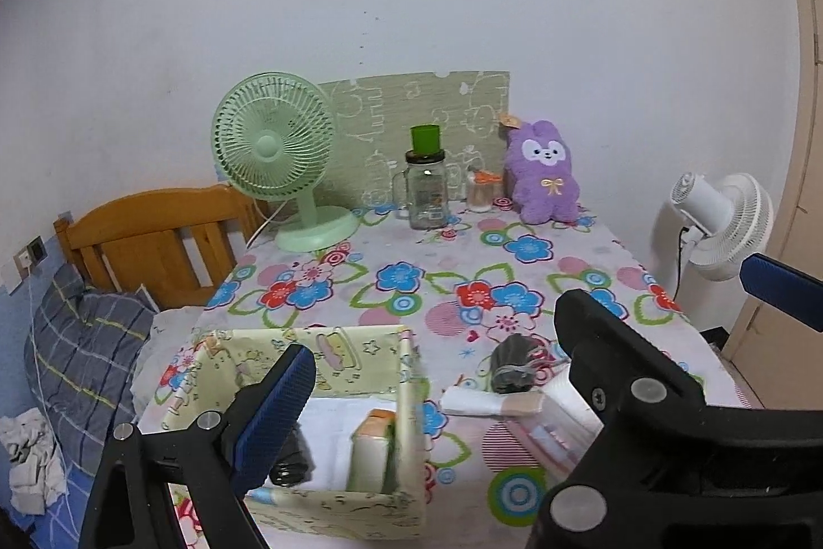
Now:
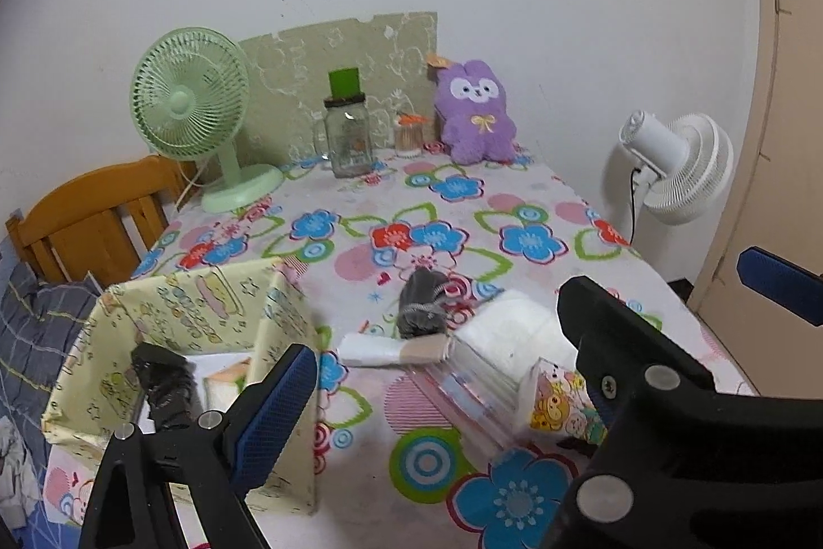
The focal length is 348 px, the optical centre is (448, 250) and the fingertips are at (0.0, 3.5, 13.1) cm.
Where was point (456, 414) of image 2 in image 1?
[544, 456]
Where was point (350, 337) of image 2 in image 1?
[452, 390]
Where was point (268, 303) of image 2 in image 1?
[404, 368]
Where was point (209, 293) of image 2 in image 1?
[329, 349]
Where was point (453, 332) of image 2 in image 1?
[540, 389]
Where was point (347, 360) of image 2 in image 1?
[449, 410]
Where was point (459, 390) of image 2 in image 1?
[547, 437]
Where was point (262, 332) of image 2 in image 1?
[404, 395]
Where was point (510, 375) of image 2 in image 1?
[586, 425]
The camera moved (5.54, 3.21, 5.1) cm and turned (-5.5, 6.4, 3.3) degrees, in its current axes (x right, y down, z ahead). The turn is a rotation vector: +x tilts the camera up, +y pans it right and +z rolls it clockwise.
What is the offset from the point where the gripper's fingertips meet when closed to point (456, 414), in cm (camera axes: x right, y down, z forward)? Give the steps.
In image 1: (544, 456)
Lens distortion: too large to triangulate
Depth by eye ≈ 22.5 cm
Right of the camera ≈ 0.5 cm
Down from the camera ≈ 11.4 cm
From the fingertips = (right, down, depth) − fingertips = (0.5, 11.4, 22.5) − (0.0, 3.5, 13.1) = (0.5, 7.9, 9.4) cm
Would closing now pinch that exact spot? no
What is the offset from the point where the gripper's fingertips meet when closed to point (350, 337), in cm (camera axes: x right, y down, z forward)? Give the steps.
In image 1: (452, 390)
Lens distortion: too large to triangulate
Depth by eye ≈ 26.8 cm
Right of the camera ≈ -7.9 cm
Down from the camera ≈ 7.0 cm
From the fingertips = (right, down, depth) − fingertips = (-7.9, 7.0, 26.8) − (0.0, 3.5, 13.1) = (-7.9, 3.5, 13.7) cm
Would closing now pinch that exact spot? no
